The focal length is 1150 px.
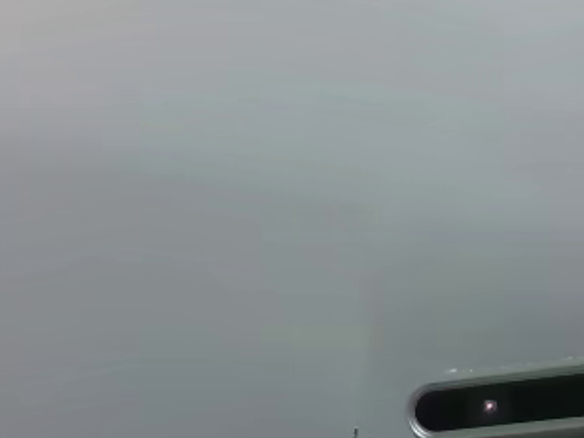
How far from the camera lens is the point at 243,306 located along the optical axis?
86.2 cm

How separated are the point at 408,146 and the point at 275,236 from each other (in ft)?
0.388

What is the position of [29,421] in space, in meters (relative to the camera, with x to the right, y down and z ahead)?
(-0.198, 0.153, 0.859)

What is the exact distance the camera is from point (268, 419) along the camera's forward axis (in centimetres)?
85.8

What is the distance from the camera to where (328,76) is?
0.868 m

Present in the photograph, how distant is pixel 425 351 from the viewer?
86.1 cm

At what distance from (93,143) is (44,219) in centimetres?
6.8

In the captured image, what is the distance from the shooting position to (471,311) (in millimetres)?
862

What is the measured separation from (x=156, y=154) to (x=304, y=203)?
0.383ft

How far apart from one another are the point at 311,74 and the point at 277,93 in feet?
0.094

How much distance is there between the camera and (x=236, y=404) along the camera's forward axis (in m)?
0.858

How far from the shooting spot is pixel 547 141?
86.8 cm

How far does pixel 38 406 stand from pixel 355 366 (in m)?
0.241

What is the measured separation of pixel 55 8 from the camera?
87.1cm

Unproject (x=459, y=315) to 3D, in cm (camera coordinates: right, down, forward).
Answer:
(12.5, 7.2, 86.2)

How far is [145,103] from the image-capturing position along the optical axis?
2.847 feet

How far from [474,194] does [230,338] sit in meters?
0.211

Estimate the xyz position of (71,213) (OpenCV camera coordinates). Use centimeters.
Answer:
(-16.6, -0.4, 86.5)
